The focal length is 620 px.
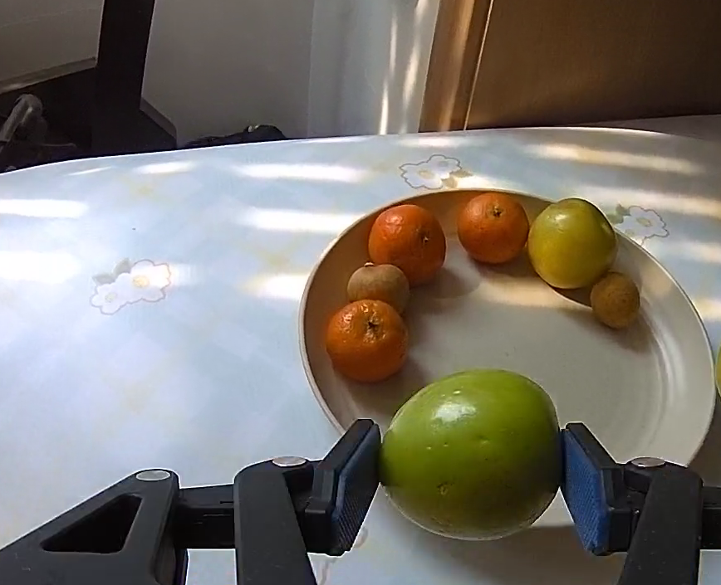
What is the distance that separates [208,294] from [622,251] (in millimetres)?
223

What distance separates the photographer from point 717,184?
16.35 inches

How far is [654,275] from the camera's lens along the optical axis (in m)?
0.31

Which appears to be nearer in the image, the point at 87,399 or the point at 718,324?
the point at 87,399

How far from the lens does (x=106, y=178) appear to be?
379 millimetres

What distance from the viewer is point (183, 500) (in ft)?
0.32

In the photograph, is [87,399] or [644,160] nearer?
[87,399]

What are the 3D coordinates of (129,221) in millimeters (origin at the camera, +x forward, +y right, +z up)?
(349, -138, 41)

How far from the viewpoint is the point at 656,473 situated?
3.76 inches

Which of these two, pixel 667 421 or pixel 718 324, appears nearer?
pixel 667 421

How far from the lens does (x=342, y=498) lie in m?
0.11

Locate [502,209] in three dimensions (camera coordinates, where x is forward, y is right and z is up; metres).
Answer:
(0.317, 0.073, 0.044)

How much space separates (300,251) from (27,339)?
156mm

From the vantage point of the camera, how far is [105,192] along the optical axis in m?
0.37

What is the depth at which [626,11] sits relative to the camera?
422mm

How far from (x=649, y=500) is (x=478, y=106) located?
42.4 centimetres

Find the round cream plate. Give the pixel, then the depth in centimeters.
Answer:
[677, 381], 27.2 centimeters

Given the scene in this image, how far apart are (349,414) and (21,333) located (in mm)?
179

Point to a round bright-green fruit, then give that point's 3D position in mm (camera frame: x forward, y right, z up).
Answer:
(468,453), at (131, 23, -35)
